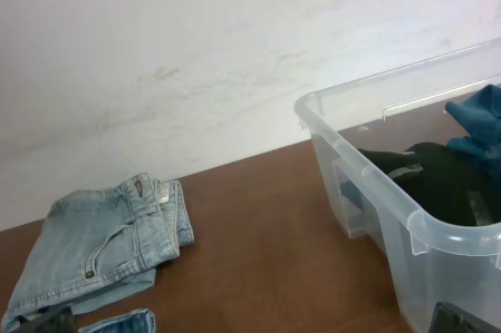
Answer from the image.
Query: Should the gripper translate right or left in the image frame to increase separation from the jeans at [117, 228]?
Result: right
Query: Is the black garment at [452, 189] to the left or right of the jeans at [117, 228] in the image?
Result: right
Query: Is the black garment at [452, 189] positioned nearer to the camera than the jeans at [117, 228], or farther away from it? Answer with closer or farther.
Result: closer
